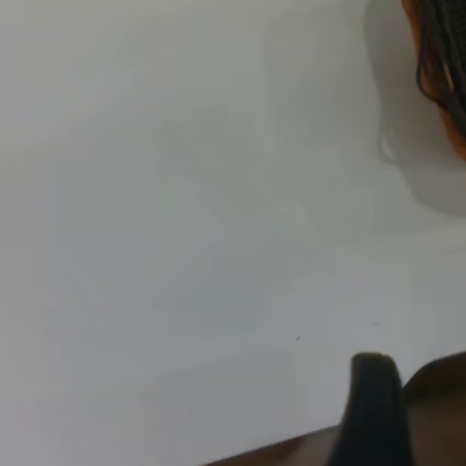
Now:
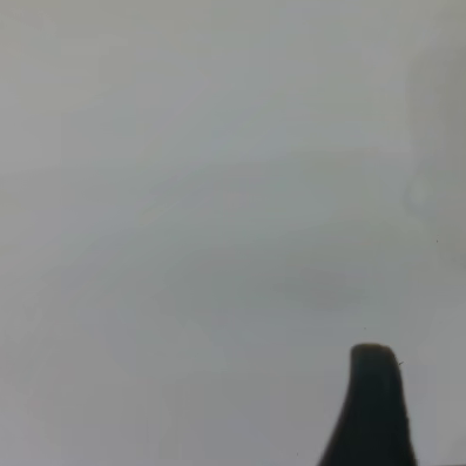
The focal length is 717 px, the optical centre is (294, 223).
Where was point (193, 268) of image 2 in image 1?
[91, 280]
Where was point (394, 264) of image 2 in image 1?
[278, 243]
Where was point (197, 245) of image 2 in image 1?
[91, 257]
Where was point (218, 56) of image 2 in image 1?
[70, 50]
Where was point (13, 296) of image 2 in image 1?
out of view
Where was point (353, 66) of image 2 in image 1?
[208, 43]
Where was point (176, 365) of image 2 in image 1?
[95, 376]
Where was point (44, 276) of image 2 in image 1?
out of view
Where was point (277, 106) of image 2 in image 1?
[140, 97]
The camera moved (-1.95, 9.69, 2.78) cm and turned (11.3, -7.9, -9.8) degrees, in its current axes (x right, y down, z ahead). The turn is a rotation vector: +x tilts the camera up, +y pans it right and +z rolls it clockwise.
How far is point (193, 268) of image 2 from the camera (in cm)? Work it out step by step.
Same point in image 1: (91, 280)
Lens distortion: small
With the camera's turn undone = (91, 280) rotated by (-11.3, 7.9, 9.8) degrees = (171, 394)
Parallax in y = 394 - 268 = 126 px
Pixels from centre = 394 - 223 = 171 px
Depth = (focal length * move down - pixels from centre * move ahead) / parallax = (717 * 9.69 - 171 * 2.78) / 126 = (6947.73 - 475.38) / 126 = 6472.35 / 126 = 51.4 cm
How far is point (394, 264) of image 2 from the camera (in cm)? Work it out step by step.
Same point in image 1: (278, 243)
Lens distortion: small
With the camera's turn undone = (278, 243) rotated by (-11.3, 7.9, 9.8) degrees = (362, 393)
Parallax in y = 393 - 264 = 129 px
Pixels from centre = 393 - 223 = 170 px
Depth = (focal length * move down - pixels from centre * move ahead) / parallax = (717 * 9.69 - 170 * 2.78) / 129 = (6947.73 - 472.6) / 129 = 6475.13 / 129 = 50.2 cm
